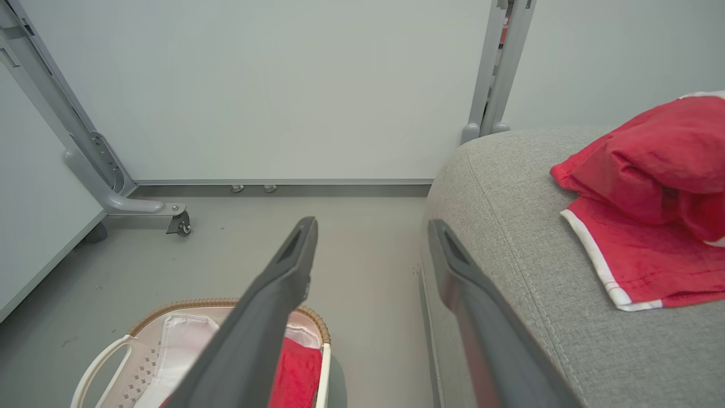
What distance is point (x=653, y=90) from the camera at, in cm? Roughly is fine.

Roughly 57 cm.

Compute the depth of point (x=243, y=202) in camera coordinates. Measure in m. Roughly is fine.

Roughly 0.83 m.

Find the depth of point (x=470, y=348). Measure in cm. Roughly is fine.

Roughly 7 cm.

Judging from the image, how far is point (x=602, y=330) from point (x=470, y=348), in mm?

Roughly 176 mm.

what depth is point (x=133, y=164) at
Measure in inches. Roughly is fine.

Roughly 30 in.

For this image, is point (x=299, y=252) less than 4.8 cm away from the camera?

No.

